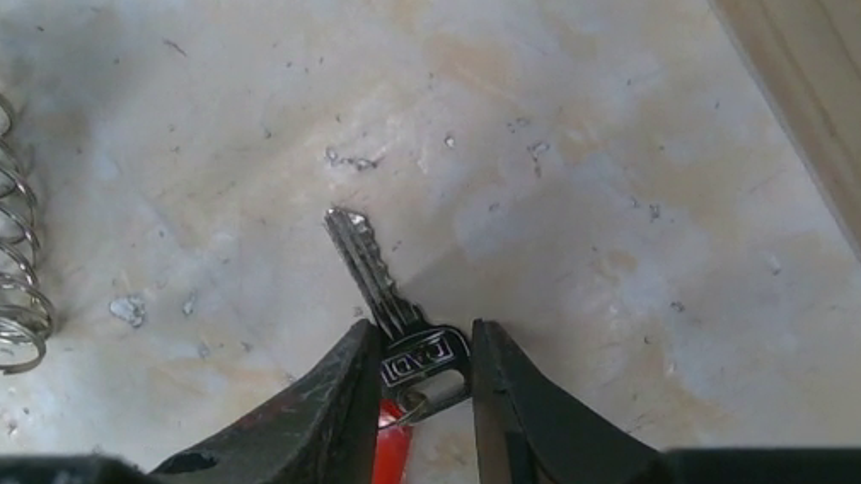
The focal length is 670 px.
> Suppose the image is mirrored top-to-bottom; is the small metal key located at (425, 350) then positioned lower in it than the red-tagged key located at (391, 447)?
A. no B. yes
B. yes
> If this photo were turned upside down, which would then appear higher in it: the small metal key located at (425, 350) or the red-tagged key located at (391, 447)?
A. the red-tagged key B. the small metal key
A. the red-tagged key
